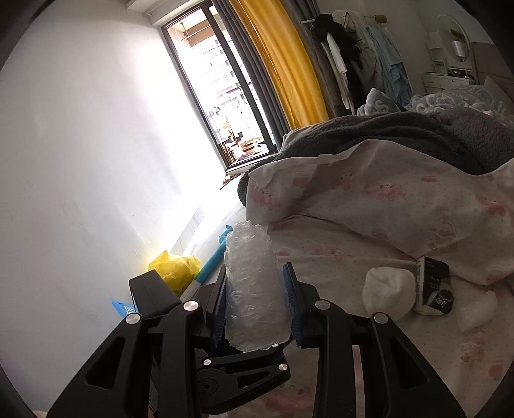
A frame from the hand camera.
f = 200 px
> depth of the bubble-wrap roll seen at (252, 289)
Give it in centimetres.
It's roughly 9.4cm from the lens.
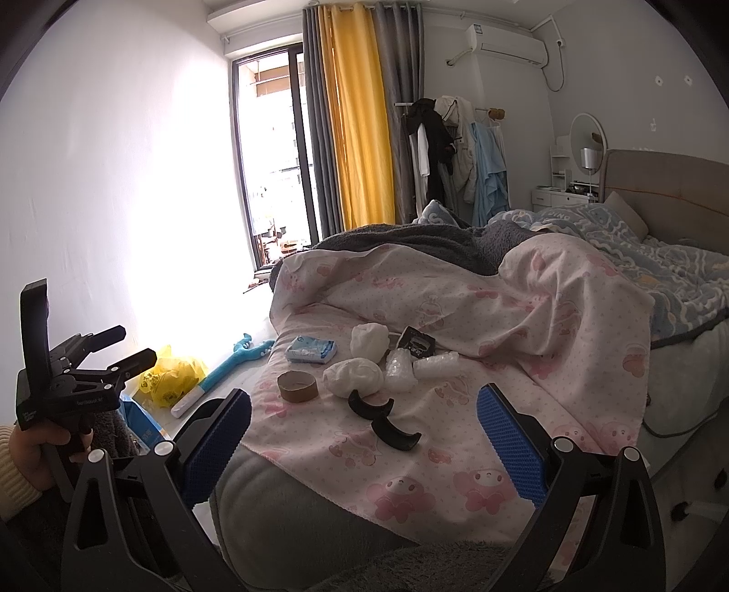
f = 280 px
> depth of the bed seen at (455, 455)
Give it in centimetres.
It's roughly 24.8cm from the lens.
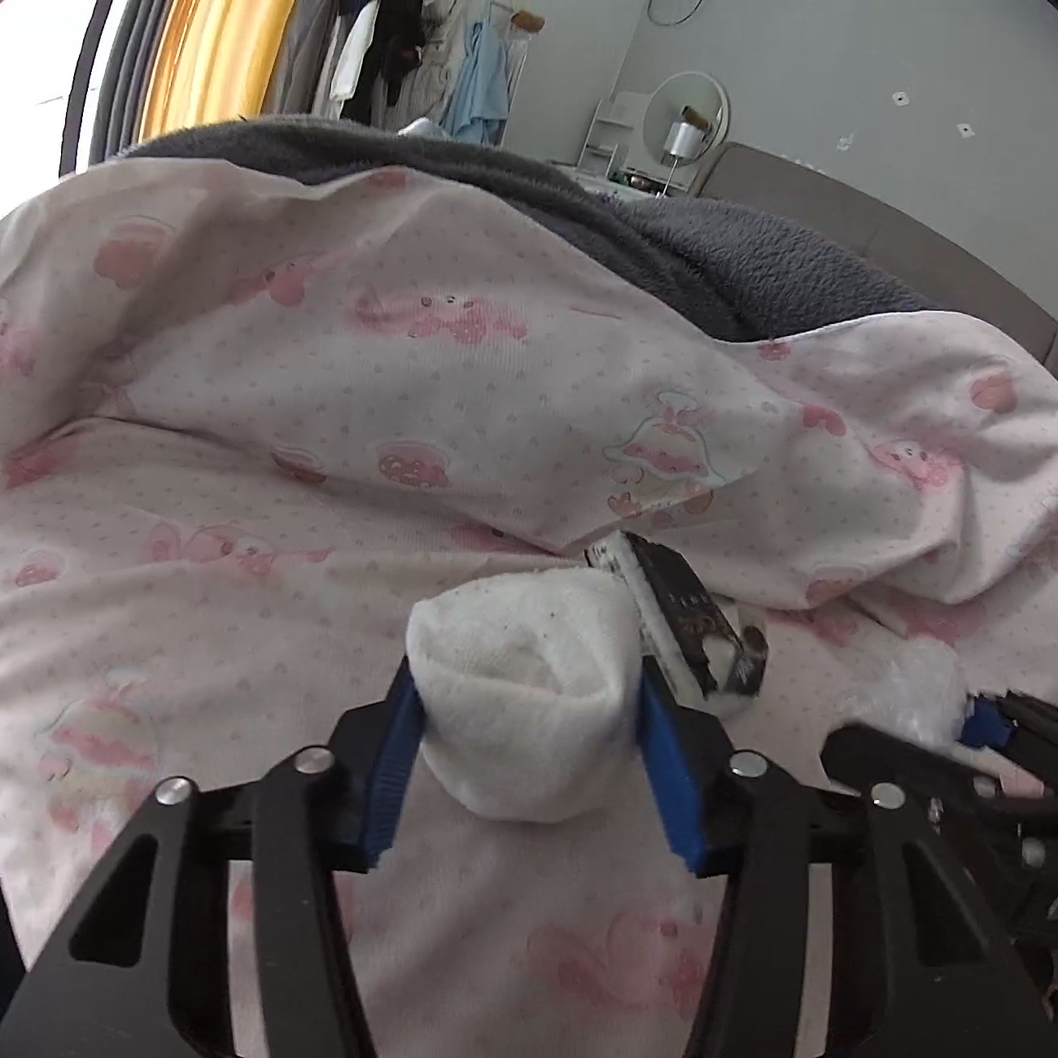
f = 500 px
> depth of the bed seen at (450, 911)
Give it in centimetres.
It's roughly 9.4cm from the lens.
